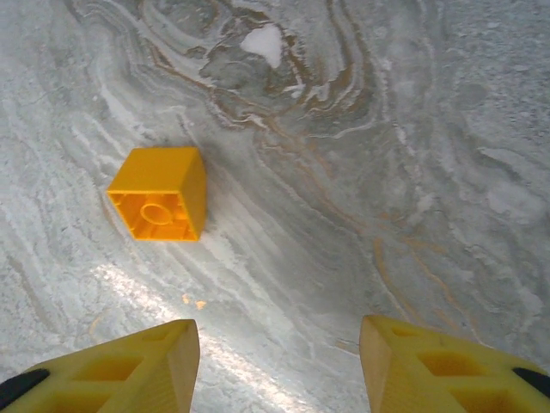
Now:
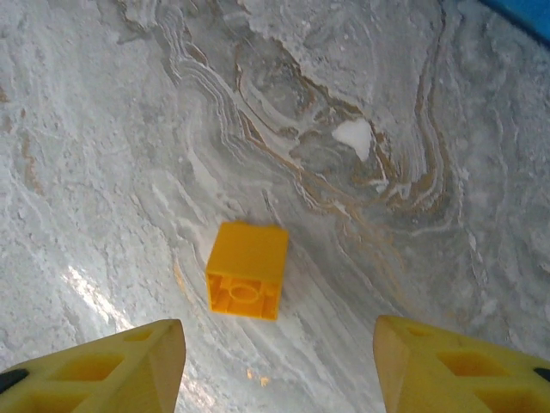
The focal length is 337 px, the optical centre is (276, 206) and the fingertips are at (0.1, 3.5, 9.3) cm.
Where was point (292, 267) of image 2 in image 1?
[214, 189]
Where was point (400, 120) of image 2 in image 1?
[311, 17]
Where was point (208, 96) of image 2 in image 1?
[113, 29]
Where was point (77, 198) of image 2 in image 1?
[5, 151]
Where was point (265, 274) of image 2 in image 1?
[165, 185]
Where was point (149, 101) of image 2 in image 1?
[57, 44]
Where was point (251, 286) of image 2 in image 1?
[157, 203]
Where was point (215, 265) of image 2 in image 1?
[116, 185]
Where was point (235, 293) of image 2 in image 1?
[150, 216]
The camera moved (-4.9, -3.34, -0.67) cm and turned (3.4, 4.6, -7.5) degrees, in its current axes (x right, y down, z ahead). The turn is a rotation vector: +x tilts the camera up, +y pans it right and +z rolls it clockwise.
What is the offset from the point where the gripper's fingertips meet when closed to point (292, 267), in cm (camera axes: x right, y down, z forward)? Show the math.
Match in image 1: (214, 189)
Lens distortion: small
Without the rotation = (214, 189) rotated by (-3.4, -4.6, 7.5) degrees = (187, 199)
Shift in x = 187 - 292 = -105 px
Pixels from centre = 187 - 276 = -89 px
Depth = (focal length * move right - pixels from centre * move ahead) / shift = (337 * (-4.9) - (-89) * (-0.67)) / (-105) = (-1651.3 - 59.63) / (-105) = -1710.93 / (-105) = 16.3 cm
Right of the camera = (x - centre x) * depth / focal length = (292 - 276) * 16.3 / 337 = 0.8 cm
Down from the camera = (y - centre y) * depth / focal length = (267 - 206) * 16.3 / 337 = 3.0 cm
Offset = (right, down, depth) - fingertips = (0.8, 3.0, 16.3) - (0.1, 3.5, 9.3) = (0.7, -0.5, 7.0) cm
Would closing now pinch that exact spot? no
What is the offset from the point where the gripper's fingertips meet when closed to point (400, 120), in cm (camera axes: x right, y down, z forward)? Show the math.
Match in image 1: (311, 17)
Lens distortion: small
Without the rotation = (311, 17) rotated by (-3.4, -4.6, 7.5) degrees = (305, 48)
Shift in x = 305 - 400 = -95 px
Pixels from centre = 305 - 276 = 29 px
Depth = (focal length * move right - pixels from centre * move ahead) / shift = (337 * (-4.9) - 29 * (-0.67)) / (-95) = (-1651.3 - (-19.43)) / (-95) = -1631.87 / (-95) = 17.2 cm
Right of the camera = (x - centre x) * depth / focal length = (400 - 276) * 17.2 / 337 = 6.3 cm
Down from the camera = (y - centre y) * depth / focal length = (120 - 206) * 17.2 / 337 = -4.4 cm
Offset = (right, down, depth) - fingertips = (6.3, -4.4, 17.2) - (0.1, 3.5, 9.3) = (6.2, -7.9, 7.9) cm
Would closing now pinch that exact spot? no
